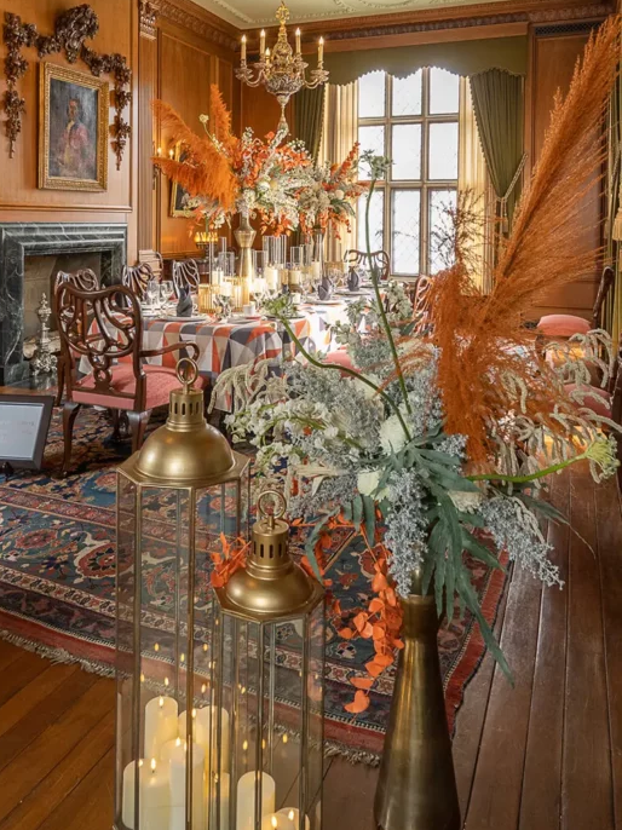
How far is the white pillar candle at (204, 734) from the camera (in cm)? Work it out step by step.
Opposite edges: (211, 706), (211, 770)
True span ≈ 11.5 cm
Span in the image = 770 − 706 = 64 px
Focal length ≈ 840 px
Depth = focal length × true span / span in the image = 840 × 11.5 / 64 = 150.9 cm
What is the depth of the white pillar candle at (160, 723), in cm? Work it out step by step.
Opposite edges: (159, 696), (157, 758)
True span ≈ 11.2 cm
Span in the image = √((159 − 157)² + (758 − 696)²) = 62 px
Depth = focal length × true span / span in the image = 840 × 11.2 / 62 = 151.7 cm
